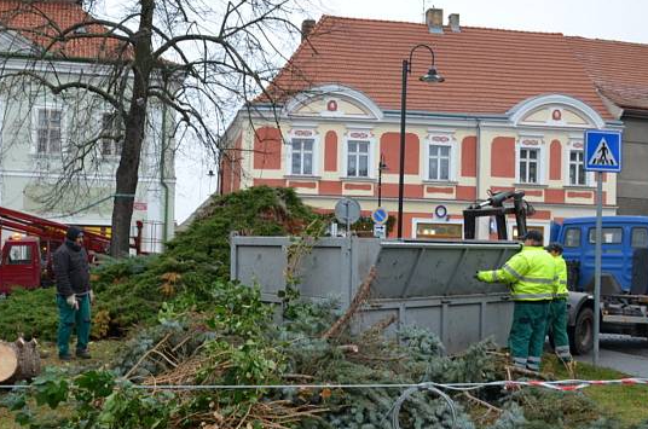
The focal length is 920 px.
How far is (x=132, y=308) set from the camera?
14680 mm

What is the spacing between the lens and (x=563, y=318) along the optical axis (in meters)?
12.3

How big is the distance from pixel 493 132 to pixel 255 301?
31706 mm

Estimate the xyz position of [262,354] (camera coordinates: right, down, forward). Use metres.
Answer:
(-0.48, 1.11, 7.25)

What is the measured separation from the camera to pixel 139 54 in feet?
66.6

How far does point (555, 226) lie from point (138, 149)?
944 cm

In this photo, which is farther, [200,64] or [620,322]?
[200,64]

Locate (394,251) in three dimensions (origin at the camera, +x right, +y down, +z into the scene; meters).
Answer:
(0.79, 0.42, 10.43)

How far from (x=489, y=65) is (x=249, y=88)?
24098 millimetres

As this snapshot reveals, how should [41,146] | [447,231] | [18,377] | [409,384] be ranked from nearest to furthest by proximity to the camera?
[409,384] < [18,377] < [41,146] < [447,231]

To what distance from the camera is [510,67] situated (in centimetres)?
4229

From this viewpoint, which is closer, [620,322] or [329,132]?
[620,322]

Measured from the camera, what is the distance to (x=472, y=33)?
144 feet

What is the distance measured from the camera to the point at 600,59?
44.9 m

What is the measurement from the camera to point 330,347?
7795 millimetres

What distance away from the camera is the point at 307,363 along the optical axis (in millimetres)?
7586

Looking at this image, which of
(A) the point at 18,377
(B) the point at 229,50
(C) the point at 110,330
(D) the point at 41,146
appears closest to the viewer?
(A) the point at 18,377

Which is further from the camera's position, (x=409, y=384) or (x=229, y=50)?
(x=229, y=50)

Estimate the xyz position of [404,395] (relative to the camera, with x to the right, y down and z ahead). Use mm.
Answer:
(624, 1411, 7201)

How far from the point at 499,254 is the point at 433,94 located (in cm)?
2786

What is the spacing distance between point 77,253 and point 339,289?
4.43m

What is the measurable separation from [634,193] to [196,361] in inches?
1427

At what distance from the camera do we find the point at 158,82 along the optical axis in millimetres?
21075
